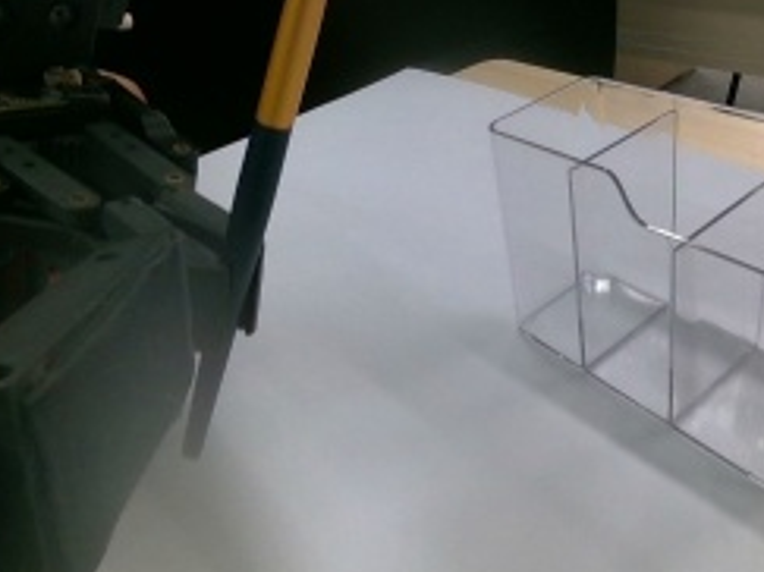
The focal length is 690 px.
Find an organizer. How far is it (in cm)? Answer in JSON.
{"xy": [668, 190], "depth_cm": 27.1}
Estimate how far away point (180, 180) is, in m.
0.185
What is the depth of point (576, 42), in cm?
134.5
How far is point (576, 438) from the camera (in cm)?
25.2
